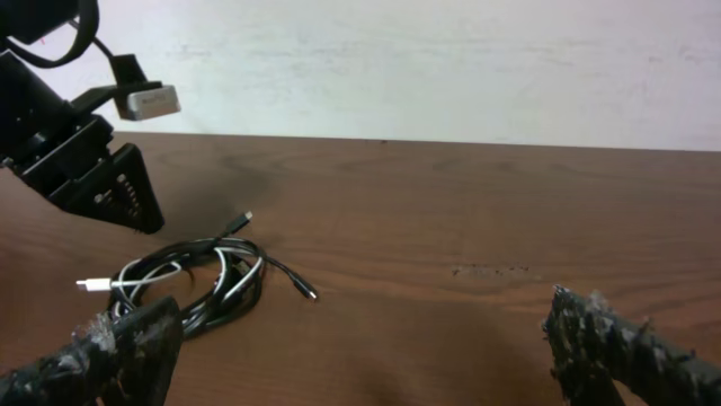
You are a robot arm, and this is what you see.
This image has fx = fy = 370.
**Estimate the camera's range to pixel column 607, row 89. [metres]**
about 0.510 metres

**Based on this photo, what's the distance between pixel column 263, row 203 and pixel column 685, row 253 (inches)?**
about 17.8 inches

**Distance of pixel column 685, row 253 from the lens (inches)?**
about 13.8 inches

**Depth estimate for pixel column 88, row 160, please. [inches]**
about 10.3 inches

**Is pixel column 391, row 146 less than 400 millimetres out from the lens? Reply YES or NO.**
NO

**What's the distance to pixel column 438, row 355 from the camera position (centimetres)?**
about 27.1 centimetres

